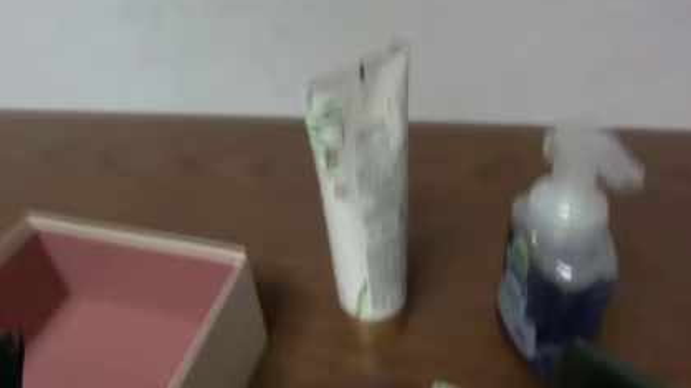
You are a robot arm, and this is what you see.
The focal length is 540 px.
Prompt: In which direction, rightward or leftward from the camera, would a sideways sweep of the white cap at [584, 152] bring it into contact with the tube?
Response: leftward

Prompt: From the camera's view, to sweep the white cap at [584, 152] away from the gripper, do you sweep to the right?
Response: yes

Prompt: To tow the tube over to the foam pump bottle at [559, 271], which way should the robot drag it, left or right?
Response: right

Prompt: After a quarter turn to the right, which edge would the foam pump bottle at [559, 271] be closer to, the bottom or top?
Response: bottom

